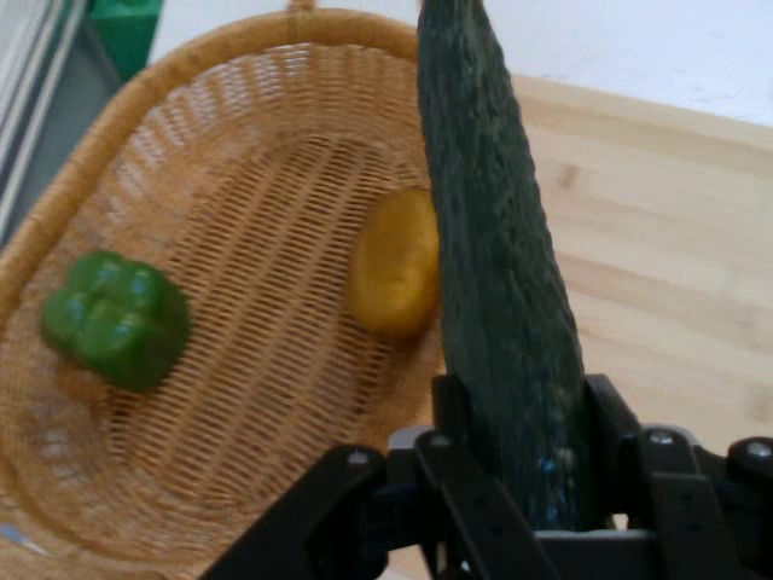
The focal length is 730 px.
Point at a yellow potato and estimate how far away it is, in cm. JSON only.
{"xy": [395, 259], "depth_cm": 39.4}
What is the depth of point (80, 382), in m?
0.435
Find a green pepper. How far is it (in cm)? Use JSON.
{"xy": [116, 319], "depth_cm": 37.5}
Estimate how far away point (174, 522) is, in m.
0.393
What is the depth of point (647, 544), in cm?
10.7
